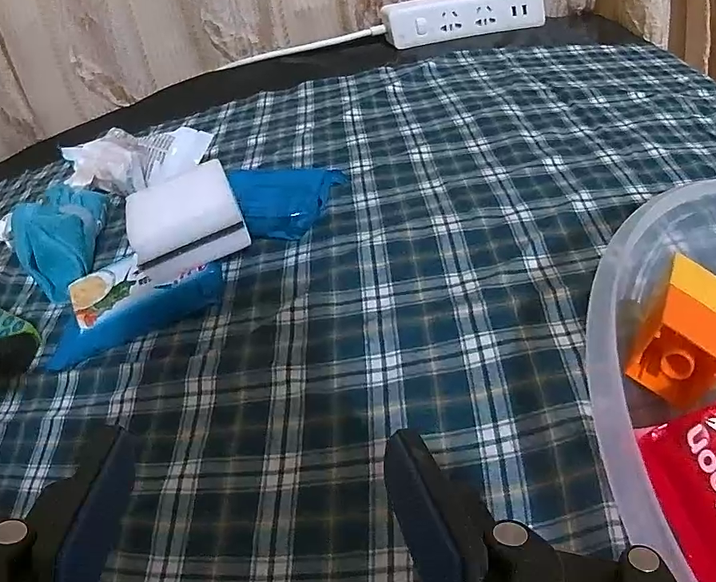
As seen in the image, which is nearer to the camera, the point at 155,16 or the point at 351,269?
the point at 351,269

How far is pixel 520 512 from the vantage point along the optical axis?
0.451 ft

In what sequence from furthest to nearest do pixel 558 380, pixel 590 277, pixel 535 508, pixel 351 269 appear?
pixel 351 269
pixel 590 277
pixel 558 380
pixel 535 508

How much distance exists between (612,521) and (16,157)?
0.687 metres

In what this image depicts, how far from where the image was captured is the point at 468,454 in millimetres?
156

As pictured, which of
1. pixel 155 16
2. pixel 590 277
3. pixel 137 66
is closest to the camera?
pixel 590 277

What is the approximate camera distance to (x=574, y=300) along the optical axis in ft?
0.635

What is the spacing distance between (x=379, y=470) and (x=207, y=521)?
0.202ft

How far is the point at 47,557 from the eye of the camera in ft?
0.191

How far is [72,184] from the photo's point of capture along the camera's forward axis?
0.304m

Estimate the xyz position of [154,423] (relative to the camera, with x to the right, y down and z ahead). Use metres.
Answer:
(-0.082, 0.055, 0.184)

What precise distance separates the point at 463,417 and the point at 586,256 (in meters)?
0.102

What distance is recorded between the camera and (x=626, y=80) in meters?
0.340

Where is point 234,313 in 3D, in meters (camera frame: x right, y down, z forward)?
(-0.057, 0.011, 0.223)

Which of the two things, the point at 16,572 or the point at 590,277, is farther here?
the point at 590,277

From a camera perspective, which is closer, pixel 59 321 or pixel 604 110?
pixel 59 321

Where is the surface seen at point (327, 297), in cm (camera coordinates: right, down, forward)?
(-1.4, 0.3, 21.9)

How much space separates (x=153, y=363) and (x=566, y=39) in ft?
1.579

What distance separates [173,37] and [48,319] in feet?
1.205

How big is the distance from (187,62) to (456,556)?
552 mm

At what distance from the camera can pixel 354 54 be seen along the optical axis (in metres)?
0.463

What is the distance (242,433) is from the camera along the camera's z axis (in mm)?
175

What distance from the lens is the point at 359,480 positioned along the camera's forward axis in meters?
0.155
